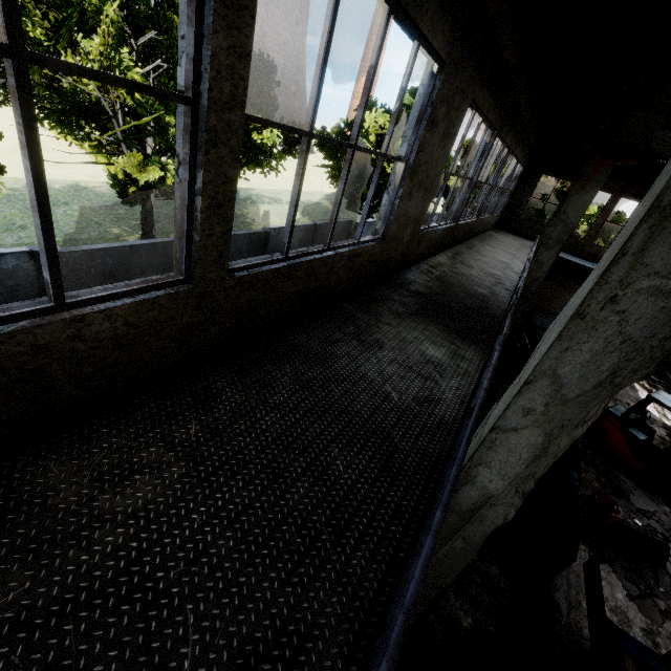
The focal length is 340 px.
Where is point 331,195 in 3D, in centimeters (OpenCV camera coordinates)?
(-47, -1800, 4316)

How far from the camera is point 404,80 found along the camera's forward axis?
169 inches

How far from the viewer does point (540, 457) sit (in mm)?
2203

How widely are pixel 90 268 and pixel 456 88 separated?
7.42 m

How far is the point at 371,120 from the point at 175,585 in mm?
20769

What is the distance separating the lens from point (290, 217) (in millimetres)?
3654

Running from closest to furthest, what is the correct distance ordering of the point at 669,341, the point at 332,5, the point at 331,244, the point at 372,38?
the point at 669,341 < the point at 332,5 < the point at 331,244 < the point at 372,38

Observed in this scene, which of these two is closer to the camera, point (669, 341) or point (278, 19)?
point (669, 341)

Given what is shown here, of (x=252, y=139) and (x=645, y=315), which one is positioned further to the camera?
(x=252, y=139)

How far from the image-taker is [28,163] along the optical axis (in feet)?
5.49

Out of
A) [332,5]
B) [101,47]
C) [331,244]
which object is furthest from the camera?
[101,47]

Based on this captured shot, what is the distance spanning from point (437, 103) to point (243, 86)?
13.3 feet

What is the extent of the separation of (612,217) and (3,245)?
163 ft

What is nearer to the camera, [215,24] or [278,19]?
[215,24]

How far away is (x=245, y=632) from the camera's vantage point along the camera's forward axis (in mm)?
1780

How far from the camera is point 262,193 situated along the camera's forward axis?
32906 mm

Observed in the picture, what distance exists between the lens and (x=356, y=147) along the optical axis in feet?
13.3

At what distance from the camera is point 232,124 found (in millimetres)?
2426

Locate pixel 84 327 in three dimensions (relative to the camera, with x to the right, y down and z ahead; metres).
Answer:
(-1.67, -0.05, 2.23)

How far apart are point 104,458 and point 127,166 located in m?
12.4

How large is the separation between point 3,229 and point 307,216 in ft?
67.3

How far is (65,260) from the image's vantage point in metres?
6.12

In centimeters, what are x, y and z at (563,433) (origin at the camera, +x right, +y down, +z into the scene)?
(142, 61, 208)
